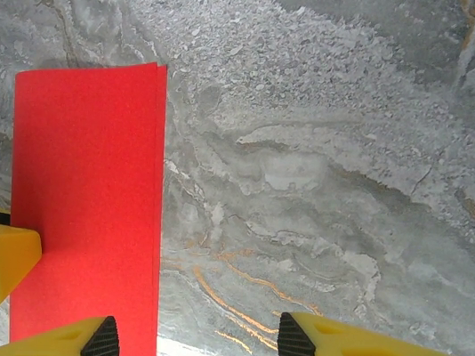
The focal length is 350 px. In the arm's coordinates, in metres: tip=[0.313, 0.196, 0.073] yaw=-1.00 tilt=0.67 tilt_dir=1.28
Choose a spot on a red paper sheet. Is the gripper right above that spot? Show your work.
Red paper sheet: at (89, 133)
Where the gripper would land: (261, 289)
Error right in the picture ≈ -0.089 m
Error up in the picture ≈ 0.076 m
Picture right, in the arm's axes = (cos(yaw), sin(yaw)) = (cos(-1.00), sin(-1.00)) = (0.540, -0.841)
Picture up, in the arm's axes = (-sin(yaw), cos(yaw)) = (0.841, 0.540)
Move = error right × picture right + error up × picture up = -0.089 × (0.540, -0.841) + 0.076 × (0.841, 0.540) = (0.016, 0.116) m
Goal = tip + move = (0.313, 0.196) + (0.016, 0.116) = (0.329, 0.312) m
Distance to move = √(0.016² + 0.116²) = 0.117 m
Lined up (within 0.02 m)? 0.117 ≥ 0.02, so no
